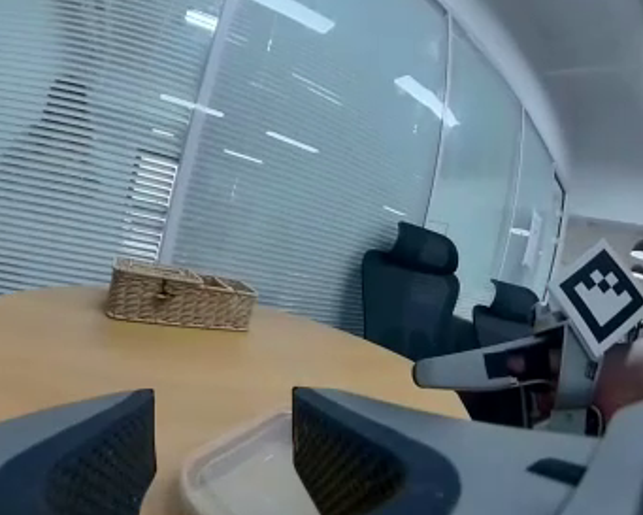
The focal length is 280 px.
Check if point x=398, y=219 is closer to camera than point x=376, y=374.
No
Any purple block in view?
No
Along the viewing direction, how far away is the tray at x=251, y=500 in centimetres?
Estimated at 16.7 cm.
